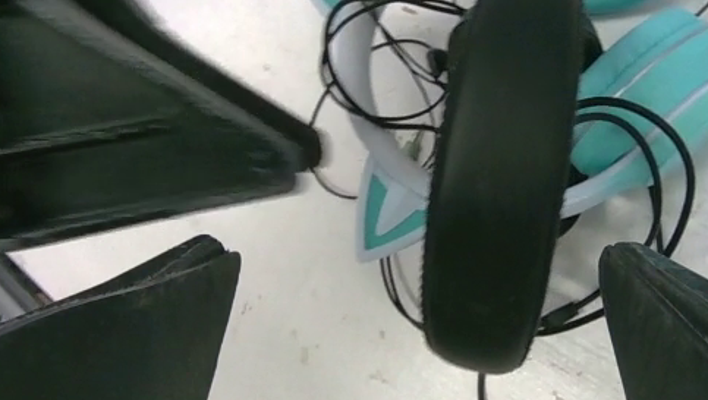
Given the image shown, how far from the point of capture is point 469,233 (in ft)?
0.587

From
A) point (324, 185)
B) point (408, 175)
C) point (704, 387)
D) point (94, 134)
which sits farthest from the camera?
point (324, 185)

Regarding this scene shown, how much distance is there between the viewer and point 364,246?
30.0 cm

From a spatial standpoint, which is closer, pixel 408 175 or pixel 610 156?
pixel 610 156

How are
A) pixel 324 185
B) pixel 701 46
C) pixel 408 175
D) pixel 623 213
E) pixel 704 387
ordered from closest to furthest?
pixel 704 387 → pixel 701 46 → pixel 408 175 → pixel 623 213 → pixel 324 185

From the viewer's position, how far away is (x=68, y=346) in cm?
8.9

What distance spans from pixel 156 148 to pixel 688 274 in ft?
0.419

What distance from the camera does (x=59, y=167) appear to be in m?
0.169

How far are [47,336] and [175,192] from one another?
0.267 ft

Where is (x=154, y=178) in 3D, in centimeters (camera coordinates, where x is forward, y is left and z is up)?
(16.9, 5.0, 0.6)

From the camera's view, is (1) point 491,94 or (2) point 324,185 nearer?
(1) point 491,94

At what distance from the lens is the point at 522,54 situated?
17.7 centimetres

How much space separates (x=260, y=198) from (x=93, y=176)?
4.2 centimetres

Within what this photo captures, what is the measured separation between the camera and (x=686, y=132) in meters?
0.250

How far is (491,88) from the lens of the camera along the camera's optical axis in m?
0.177

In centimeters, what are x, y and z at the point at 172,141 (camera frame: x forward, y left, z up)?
(16.8, 4.6, 1.5)

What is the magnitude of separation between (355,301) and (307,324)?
0.043 m

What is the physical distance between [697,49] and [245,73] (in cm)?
33.2

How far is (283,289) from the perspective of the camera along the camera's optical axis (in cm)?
45.3

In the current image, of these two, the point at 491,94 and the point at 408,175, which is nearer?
the point at 491,94

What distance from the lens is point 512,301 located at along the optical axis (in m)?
0.185

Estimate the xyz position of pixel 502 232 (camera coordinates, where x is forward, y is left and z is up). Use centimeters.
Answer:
(17.6, -4.2, -0.9)

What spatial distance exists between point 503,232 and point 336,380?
0.273 meters
